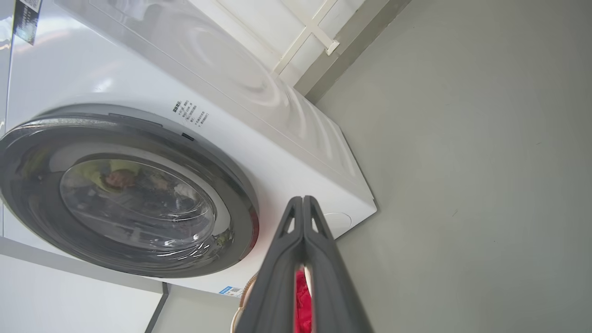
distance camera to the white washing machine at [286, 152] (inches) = 15.5
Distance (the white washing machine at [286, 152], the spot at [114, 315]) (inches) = 63.1
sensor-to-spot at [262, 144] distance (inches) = 14.9
